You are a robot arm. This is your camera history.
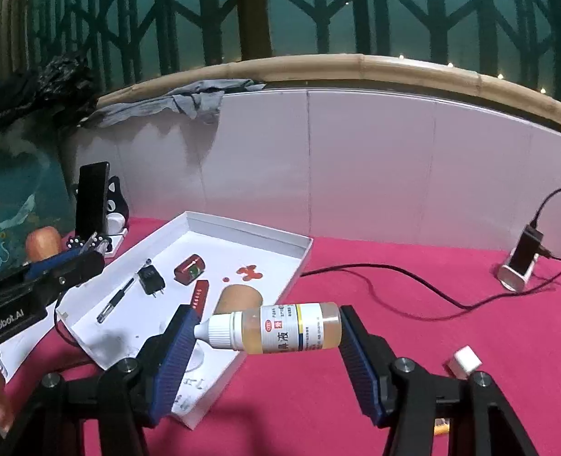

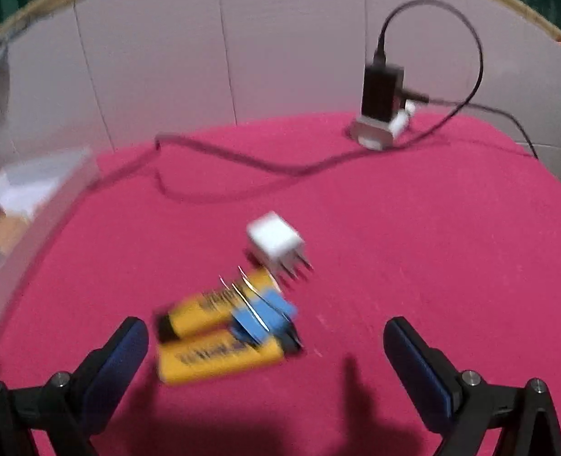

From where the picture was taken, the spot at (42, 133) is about 31.0 cm away.
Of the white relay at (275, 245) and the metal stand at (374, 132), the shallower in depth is the white relay.
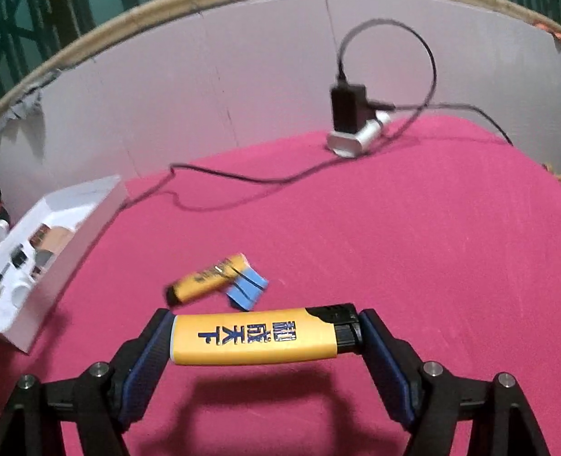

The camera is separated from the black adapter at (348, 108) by 34.0 cm.
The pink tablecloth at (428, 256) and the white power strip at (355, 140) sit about 20.2 cm from each other.
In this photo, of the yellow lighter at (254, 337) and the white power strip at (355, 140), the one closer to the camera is the yellow lighter.
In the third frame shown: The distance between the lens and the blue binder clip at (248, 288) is 21.6 cm.
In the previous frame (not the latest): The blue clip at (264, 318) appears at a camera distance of 13.9 cm.
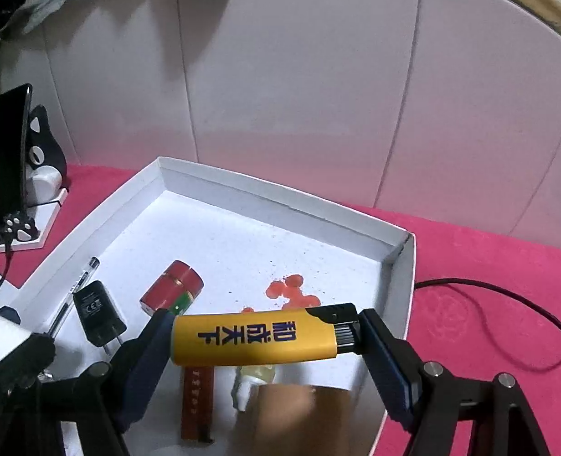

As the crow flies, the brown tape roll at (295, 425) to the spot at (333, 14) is 26.2 cm.
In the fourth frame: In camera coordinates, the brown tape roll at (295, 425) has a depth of 10.3 cm.
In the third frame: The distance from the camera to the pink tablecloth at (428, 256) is 21.7 cm.
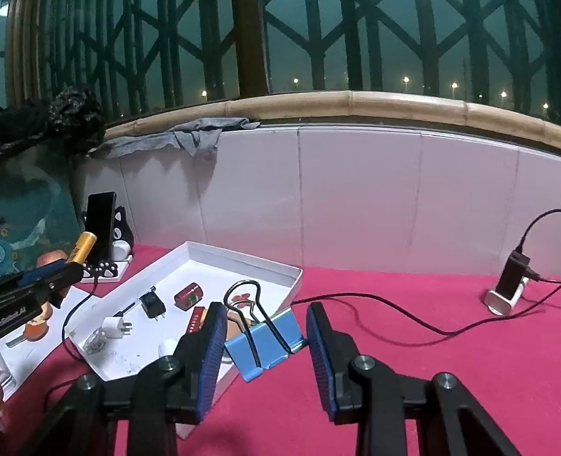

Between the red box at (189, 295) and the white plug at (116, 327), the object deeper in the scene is the red box.
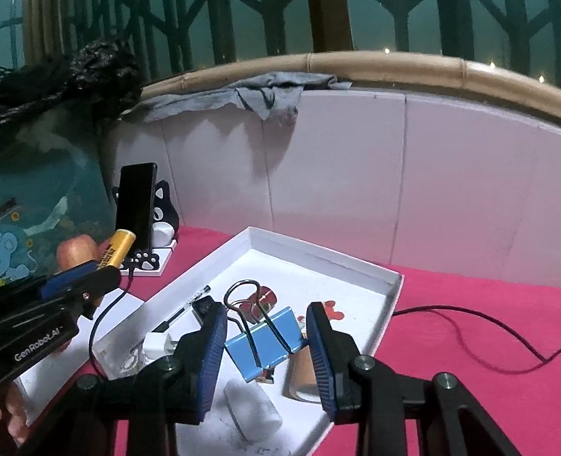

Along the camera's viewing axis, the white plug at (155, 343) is 27.3 cm out.
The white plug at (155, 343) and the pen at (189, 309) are 8.2 cm apart.
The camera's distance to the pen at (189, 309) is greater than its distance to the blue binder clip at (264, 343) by 24.0 cm.
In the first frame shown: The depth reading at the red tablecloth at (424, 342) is 28.4 cm.
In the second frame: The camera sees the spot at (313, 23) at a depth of 29.7 cm.
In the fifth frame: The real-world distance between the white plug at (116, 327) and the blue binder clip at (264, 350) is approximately 33.9 cm.
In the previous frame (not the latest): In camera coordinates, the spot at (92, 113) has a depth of 48.8 cm.
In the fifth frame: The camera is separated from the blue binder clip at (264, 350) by 10.9 cm.
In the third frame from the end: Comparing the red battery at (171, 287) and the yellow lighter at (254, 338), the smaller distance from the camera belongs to the yellow lighter.
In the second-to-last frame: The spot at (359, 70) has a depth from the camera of 50.8 cm.
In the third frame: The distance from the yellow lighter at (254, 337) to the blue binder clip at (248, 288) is 11.5 cm.
